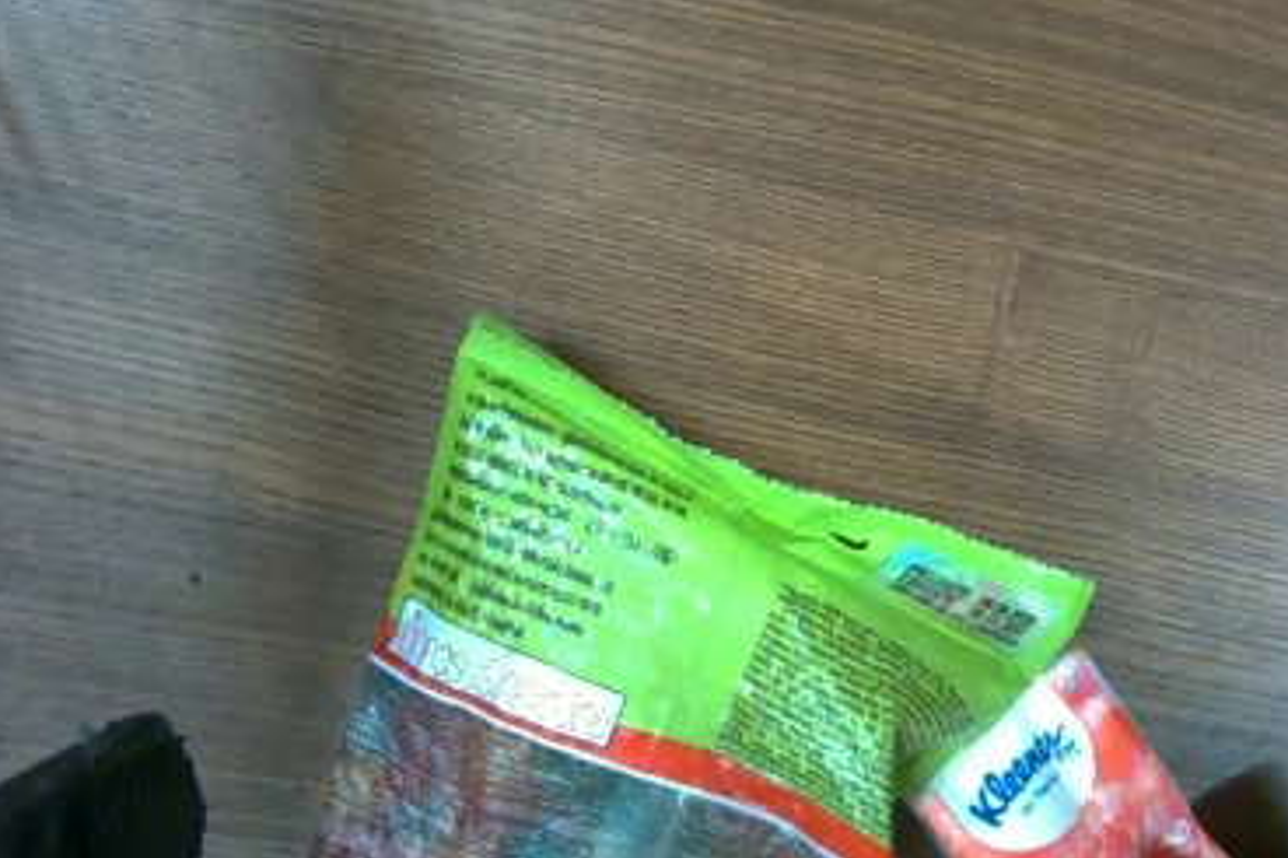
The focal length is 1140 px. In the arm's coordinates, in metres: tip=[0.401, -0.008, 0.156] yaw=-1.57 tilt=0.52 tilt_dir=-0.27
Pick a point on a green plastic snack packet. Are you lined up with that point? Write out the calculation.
Green plastic snack packet: at (701, 653)
Spot straight below the gripper: (665, 572)
Error right in the picture ≈ 0.008 m
Error up in the picture ≈ -0.015 m
Picture right, in the arm's axes = (cos(yaw), sin(yaw)) = (cos(-1.57), sin(-1.57)) = (0.001, -1.000)
Picture up, in the arm's axes = (-sin(yaw), cos(yaw)) = (1.000, 0.001)
Move = error right × picture right + error up × picture up = 0.008 × (0.001, -1.000) + (-0.015) × (1.000, 0.001) = (-0.015, -0.008) m
Target = tip + move = (0.401, -0.008) + (-0.015, -0.008) = (0.386, -0.016) m
Length of the move = √((-0.015)² + (-0.008)²) = 0.017 m
Lined up (within 0.02 m)? 0.017 < 0.02, so yes
